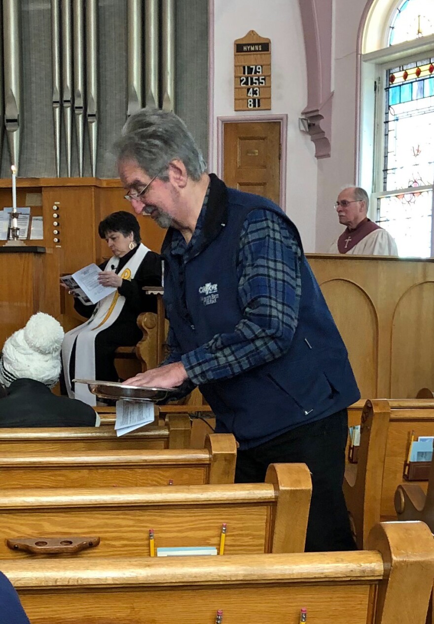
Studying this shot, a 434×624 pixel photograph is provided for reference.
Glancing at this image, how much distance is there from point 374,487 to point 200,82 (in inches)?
223

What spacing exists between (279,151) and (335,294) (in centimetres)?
318

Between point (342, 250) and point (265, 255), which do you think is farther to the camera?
point (342, 250)

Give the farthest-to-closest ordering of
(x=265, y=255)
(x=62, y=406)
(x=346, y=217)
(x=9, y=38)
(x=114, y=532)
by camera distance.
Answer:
(x=9, y=38), (x=346, y=217), (x=62, y=406), (x=265, y=255), (x=114, y=532)

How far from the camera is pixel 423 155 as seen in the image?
20.5 ft

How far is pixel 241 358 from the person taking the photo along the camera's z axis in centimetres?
175

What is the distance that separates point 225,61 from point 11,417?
5.59 metres

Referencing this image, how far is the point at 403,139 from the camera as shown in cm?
650

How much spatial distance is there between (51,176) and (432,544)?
22.2ft

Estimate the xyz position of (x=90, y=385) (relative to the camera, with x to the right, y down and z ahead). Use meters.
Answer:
(-0.30, 0.18, 1.76)

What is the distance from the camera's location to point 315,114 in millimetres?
6781

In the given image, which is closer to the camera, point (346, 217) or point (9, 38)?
point (346, 217)

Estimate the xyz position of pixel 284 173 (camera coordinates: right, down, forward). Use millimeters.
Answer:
(658, -1344, 7070)

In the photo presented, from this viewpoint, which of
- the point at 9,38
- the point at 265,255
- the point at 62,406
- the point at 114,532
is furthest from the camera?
the point at 9,38

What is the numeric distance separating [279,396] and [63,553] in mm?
728

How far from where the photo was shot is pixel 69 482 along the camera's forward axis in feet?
5.72

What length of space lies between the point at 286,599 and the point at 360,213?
16.2 ft

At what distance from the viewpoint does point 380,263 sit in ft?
14.0

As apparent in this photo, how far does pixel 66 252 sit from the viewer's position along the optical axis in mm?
6527

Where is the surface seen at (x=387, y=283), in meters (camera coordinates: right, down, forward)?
(1.01, -0.17, 4.30)

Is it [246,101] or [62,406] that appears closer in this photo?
[62,406]

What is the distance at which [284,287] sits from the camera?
177cm

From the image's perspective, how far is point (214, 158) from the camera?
23.4 ft
